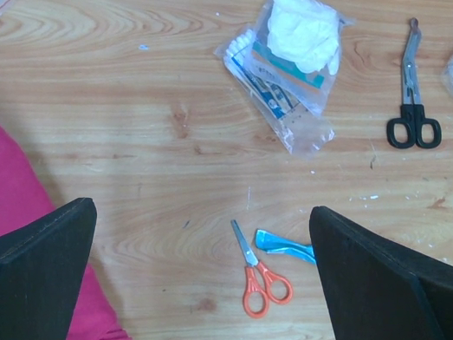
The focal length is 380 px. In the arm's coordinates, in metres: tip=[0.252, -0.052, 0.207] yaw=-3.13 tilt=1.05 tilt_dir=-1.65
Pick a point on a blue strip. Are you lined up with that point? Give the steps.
Blue strip: at (283, 245)
Where the gripper would land if lowered straight down: (168, 216)
Error right in the image ≈ 0.109 m
Error up in the image ≈ -0.024 m
Image right, in the arm's axes = (cos(yaw), sin(yaw)) = (cos(-3.13), sin(-3.13)) = (-1.000, -0.012)
Image up, in the arm's axes = (-sin(yaw), cos(yaw)) = (0.012, -1.000)
Move = error right × image right + error up × image up = 0.109 × (-1.000, -0.012) + (-0.024) × (0.012, -1.000) = (-0.109, 0.023) m
Goal = tip + move = (0.252, -0.052) + (-0.109, 0.023) = (0.143, -0.029) m
Distance to move = √((-0.109)² + 0.023²) = 0.111 m
Lined up (within 0.02 m)? 0.111 ≥ 0.02, so no
